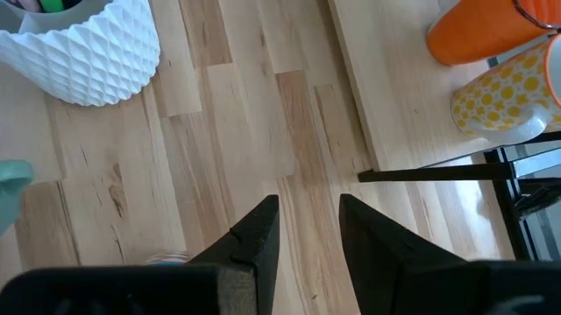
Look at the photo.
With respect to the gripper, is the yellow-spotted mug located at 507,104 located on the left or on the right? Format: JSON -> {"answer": "right"}
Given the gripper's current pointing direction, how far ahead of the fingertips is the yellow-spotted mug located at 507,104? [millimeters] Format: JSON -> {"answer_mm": 174}
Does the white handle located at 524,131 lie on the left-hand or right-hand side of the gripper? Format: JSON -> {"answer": "right"}
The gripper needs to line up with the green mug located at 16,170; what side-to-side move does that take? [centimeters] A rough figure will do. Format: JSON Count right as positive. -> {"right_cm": -19}
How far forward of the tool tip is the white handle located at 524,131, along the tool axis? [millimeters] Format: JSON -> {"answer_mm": 171}
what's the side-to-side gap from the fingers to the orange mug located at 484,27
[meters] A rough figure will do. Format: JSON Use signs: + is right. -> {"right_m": 0.18}
